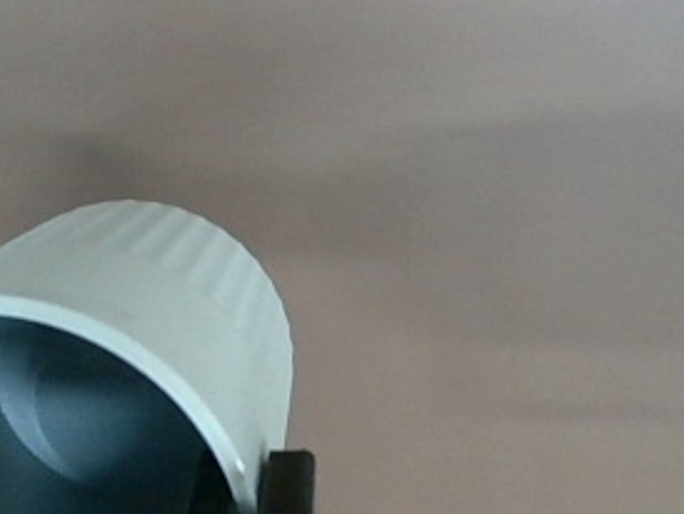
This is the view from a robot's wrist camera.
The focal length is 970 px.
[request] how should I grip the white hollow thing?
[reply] Close gently on its outer wall and check it isn't slipping before lifting.
[request] What is the distance between the camera and pixel [617, 477]? A rough figure will do.
[reply] 14 inches.
[request] Estimate how far from the lens the point near [18, 452] is. A rough figure will do.
[reply] 9 inches.
[request] How far into the scene is pixel [178, 158], counting from the camera? A rough figure will do.
[reply] 13 inches.
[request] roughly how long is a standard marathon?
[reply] A marathon is about 42.2 km, or 26.2 miles.
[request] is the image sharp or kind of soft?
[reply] It's soft and a bit grainy, with little fine detail.
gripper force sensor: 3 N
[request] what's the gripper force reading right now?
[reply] 3 N
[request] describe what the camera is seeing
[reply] A white, hollow, rounded object with a ridged outer end and a dark interior sits at the lower left, next to a small black piece, against a plain pinkish-grey background.
[request] Tell me how far into the scene pixel [582, 335] sits, measured from the camera. A rough figure will do.
[reply] 14 inches.
